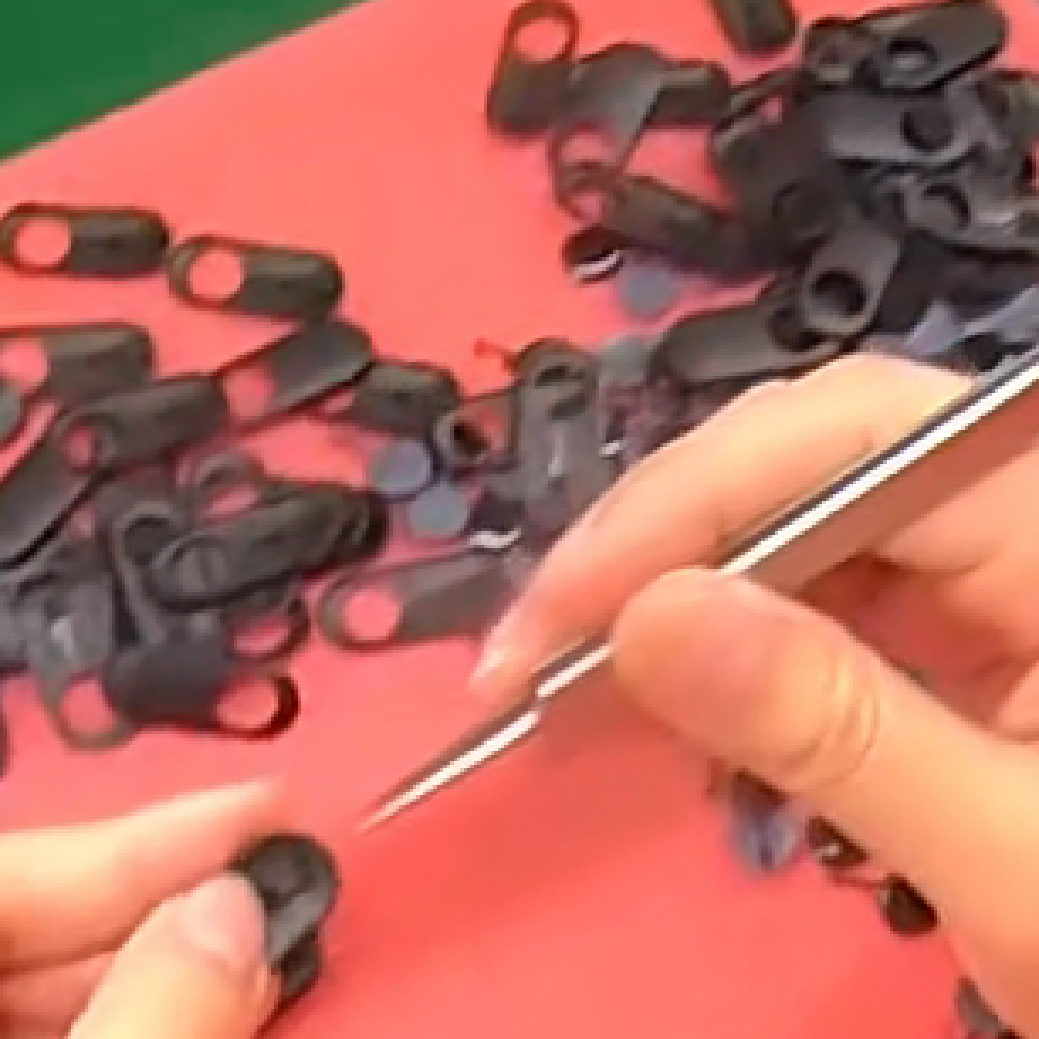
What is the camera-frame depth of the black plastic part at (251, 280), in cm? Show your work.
Edges: (165, 263), (344, 294)
Actual span across the view ≈ 3.3 cm
Apparent span = √((344 − 165)² + (294 − 263)²) = 182 px
Focal length ≈ 1970 px
Depth = focal length × actual span / apparent span = 1970 × 3.3 / 182 = 35.7 cm
